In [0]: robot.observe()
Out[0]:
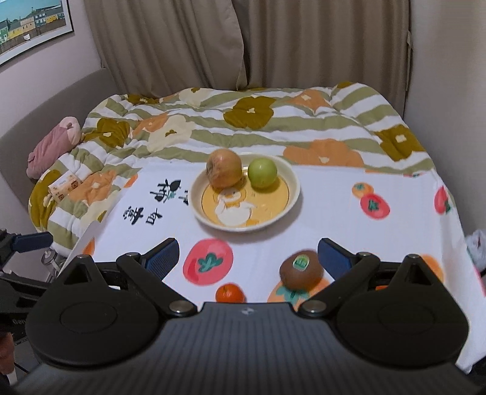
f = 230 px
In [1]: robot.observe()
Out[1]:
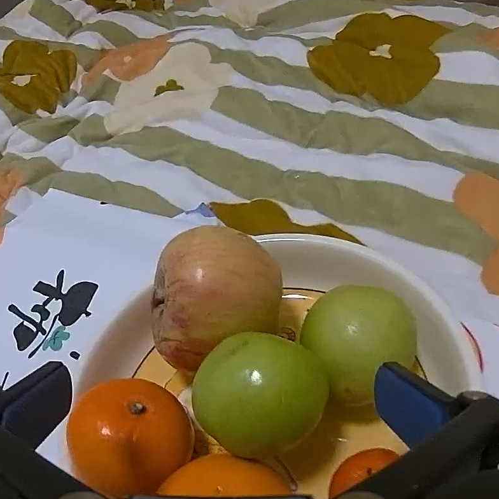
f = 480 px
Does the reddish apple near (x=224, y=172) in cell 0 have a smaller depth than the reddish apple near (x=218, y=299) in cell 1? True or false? False
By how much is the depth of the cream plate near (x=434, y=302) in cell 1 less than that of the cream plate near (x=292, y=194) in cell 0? 18.0 cm
